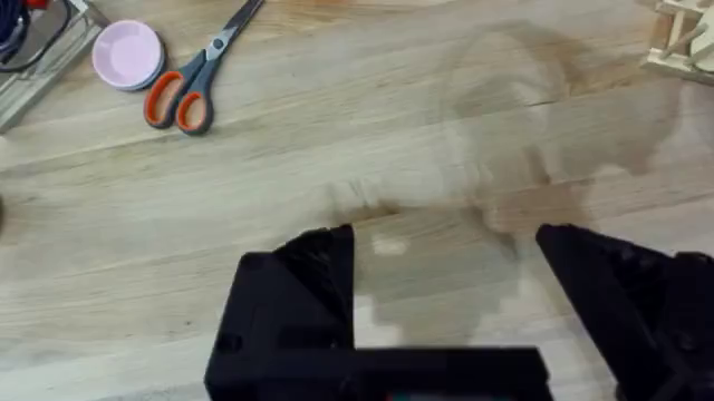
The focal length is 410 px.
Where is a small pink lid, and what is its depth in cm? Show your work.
Pixel: (126, 52)
Edge pixels: (92, 55), (165, 55)
Size in the image = 165 − 92 = 73 px
Real size ≈ 8.4 cm
Distance = focal length × real size / size in the image = 410 × 8.4 / 73 = 47.2 cm
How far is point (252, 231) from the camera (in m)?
0.449
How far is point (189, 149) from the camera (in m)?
0.463
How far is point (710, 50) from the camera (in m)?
0.407
